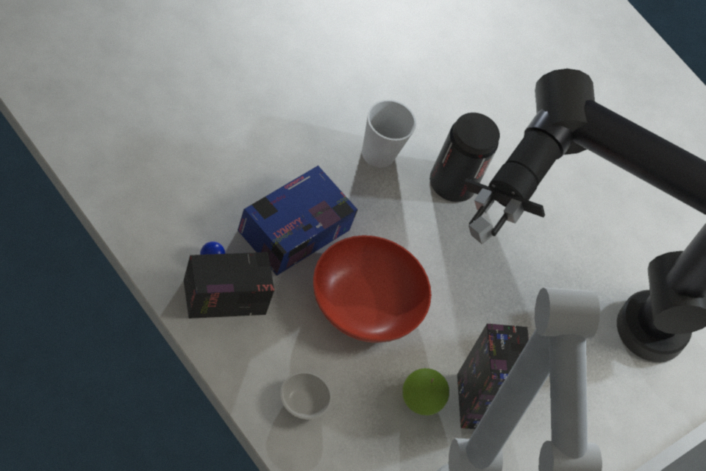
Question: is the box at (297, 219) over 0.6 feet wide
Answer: Nope.

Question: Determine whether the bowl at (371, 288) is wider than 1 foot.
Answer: Nope.

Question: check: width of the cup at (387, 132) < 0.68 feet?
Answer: Yep.

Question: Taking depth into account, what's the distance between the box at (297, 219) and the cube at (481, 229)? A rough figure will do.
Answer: approx 1 foot

